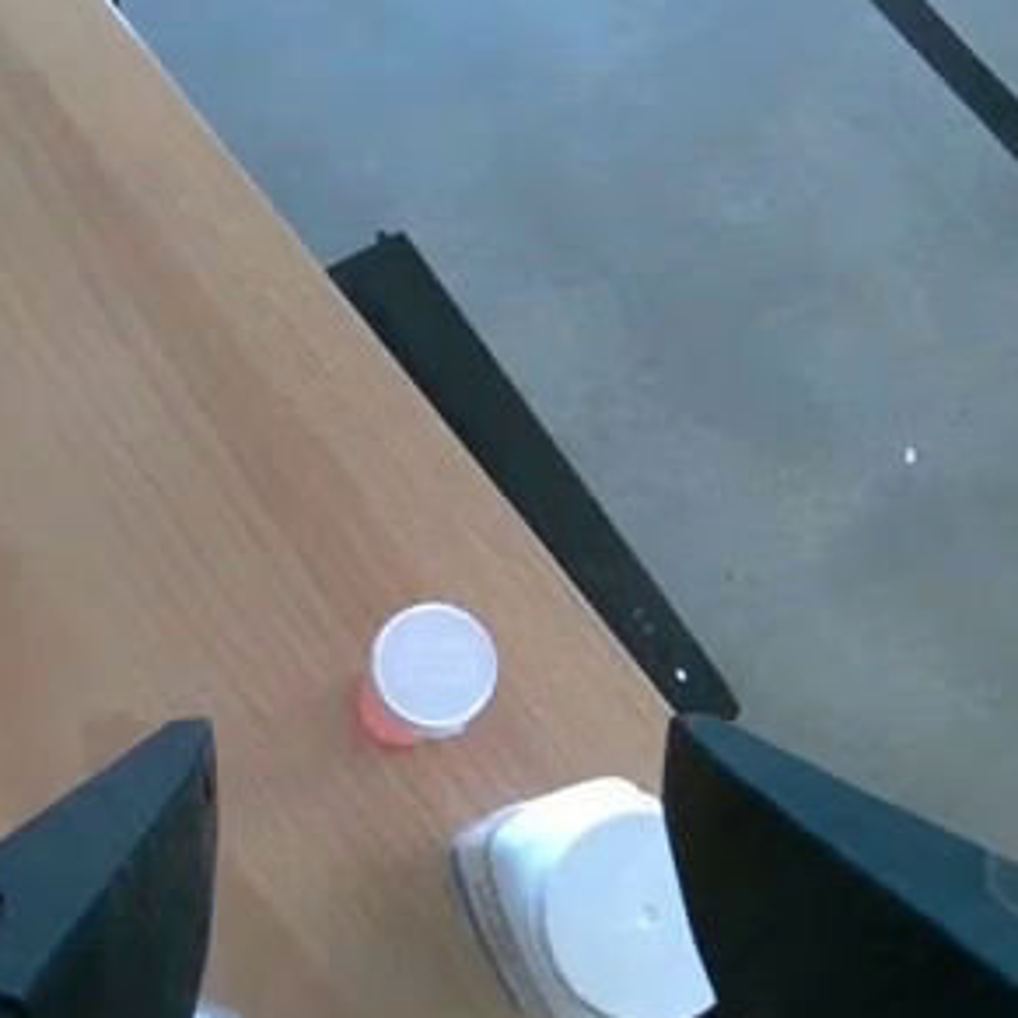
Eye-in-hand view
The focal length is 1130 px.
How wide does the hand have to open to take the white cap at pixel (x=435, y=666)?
Edge to edge, the white cap at pixel (x=435, y=666) spans 0.027 m.
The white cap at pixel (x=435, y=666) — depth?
The distance between the lens and the white cap at pixel (x=435, y=666) is 0.238 m.
